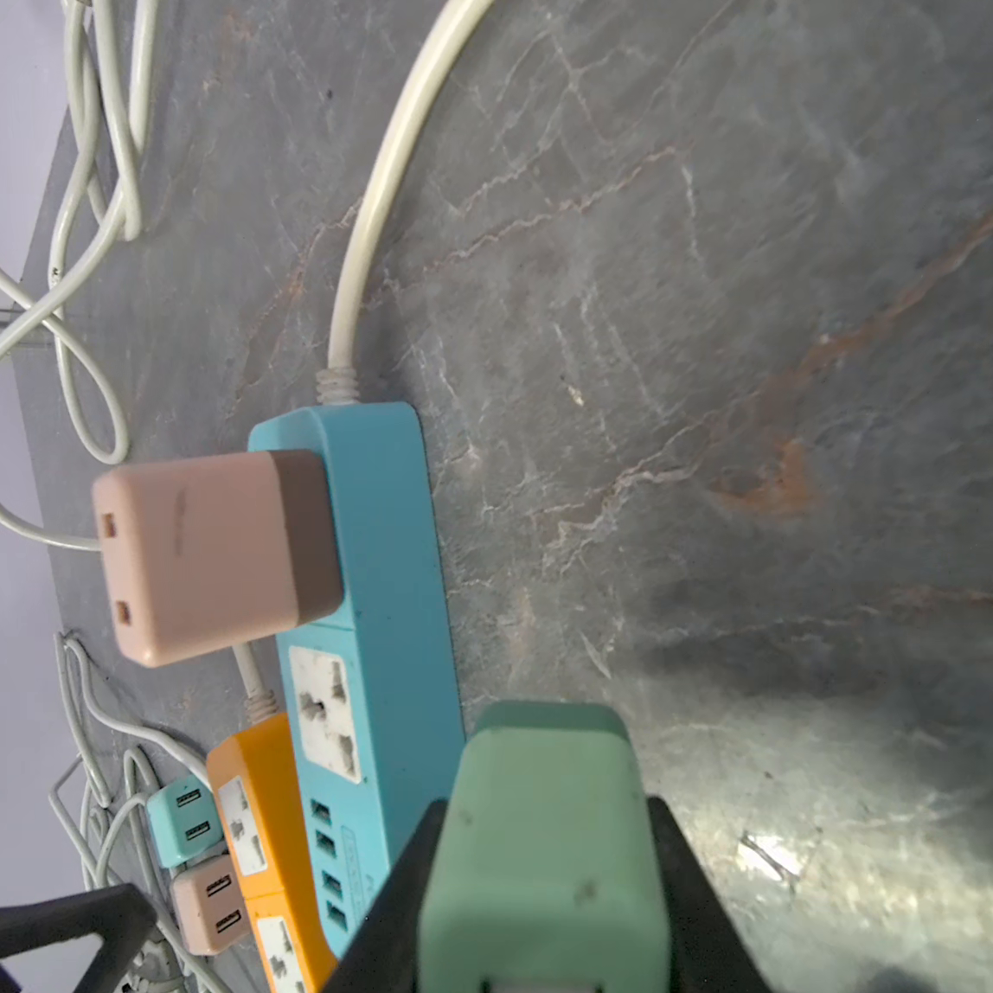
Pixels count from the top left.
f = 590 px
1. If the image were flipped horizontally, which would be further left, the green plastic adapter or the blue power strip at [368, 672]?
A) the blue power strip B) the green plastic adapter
B) the green plastic adapter
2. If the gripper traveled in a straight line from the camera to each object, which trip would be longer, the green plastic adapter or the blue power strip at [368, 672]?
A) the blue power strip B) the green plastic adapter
A) the blue power strip
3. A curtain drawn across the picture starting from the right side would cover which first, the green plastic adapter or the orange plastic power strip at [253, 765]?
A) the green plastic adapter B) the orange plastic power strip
A) the green plastic adapter
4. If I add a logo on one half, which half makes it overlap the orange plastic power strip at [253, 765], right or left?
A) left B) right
A) left
